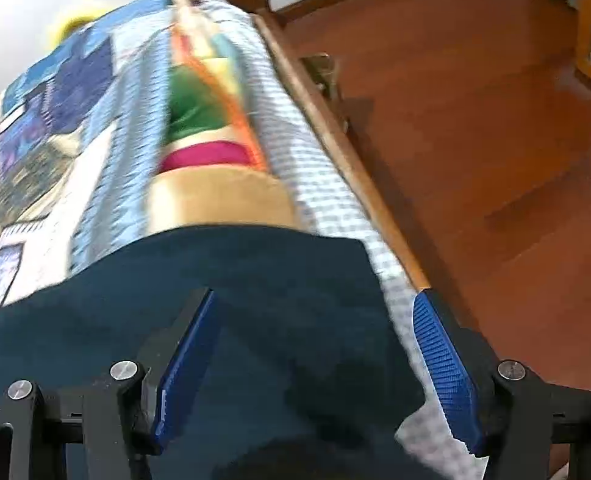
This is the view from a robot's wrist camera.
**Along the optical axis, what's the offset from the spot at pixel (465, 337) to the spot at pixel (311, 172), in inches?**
13.2 inches

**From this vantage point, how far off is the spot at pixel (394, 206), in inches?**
33.9 inches

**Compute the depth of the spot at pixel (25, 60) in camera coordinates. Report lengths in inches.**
47.4 inches

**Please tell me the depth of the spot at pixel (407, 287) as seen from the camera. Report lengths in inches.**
13.8 inches

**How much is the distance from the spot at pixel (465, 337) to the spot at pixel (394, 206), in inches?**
31.7 inches

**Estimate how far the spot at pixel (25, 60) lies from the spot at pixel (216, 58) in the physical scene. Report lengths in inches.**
58.7 inches

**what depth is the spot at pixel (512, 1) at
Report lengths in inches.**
42.4 inches

